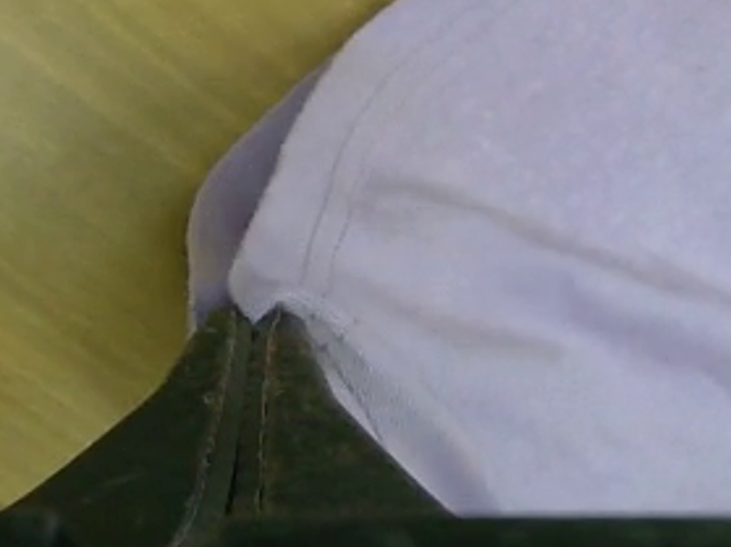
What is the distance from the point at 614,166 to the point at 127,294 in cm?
13.9

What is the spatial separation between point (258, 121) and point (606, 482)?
140mm

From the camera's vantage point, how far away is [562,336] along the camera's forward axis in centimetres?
28.2

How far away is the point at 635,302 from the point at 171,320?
5.09 inches

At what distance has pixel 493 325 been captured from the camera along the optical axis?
0.894 ft

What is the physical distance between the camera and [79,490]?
83mm

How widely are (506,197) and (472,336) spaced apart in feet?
0.123

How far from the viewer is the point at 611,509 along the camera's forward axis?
290 millimetres

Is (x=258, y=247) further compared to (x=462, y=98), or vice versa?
(x=462, y=98)

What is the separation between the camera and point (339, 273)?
0.252 metres

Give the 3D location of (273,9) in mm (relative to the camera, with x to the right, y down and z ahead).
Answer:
(-22, -64, 244)

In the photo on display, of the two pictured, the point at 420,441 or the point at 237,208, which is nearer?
the point at 237,208

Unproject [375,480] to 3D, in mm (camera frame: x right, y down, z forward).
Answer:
(1, 17, 87)

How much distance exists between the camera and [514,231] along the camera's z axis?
274 millimetres

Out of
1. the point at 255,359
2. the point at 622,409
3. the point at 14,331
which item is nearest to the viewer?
the point at 255,359

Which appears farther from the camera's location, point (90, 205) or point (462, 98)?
point (462, 98)

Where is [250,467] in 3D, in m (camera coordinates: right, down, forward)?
(-0.010, 0.017, 0.092)

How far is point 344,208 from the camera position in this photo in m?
0.252

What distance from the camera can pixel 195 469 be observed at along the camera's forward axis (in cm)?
8.8

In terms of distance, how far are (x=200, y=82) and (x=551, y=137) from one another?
9.8cm

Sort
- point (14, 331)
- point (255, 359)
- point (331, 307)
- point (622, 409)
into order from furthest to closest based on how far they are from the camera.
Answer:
point (622, 409), point (331, 307), point (14, 331), point (255, 359)

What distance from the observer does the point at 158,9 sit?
232mm

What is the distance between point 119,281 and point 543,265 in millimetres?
112
